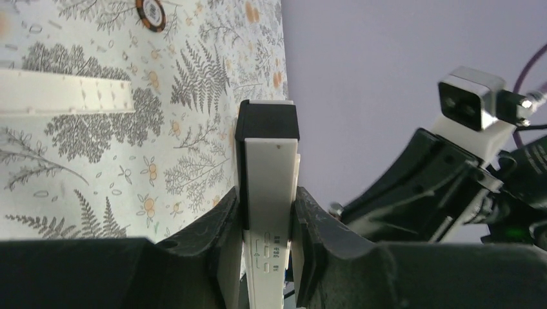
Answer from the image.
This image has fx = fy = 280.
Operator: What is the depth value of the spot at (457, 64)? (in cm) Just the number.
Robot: 68.6
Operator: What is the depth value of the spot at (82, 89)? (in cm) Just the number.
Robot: 21.2
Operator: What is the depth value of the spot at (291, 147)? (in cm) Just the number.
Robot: 9.6
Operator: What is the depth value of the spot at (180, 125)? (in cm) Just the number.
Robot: 33.2
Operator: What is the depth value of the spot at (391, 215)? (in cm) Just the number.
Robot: 23.5
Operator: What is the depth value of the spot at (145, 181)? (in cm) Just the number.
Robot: 27.4
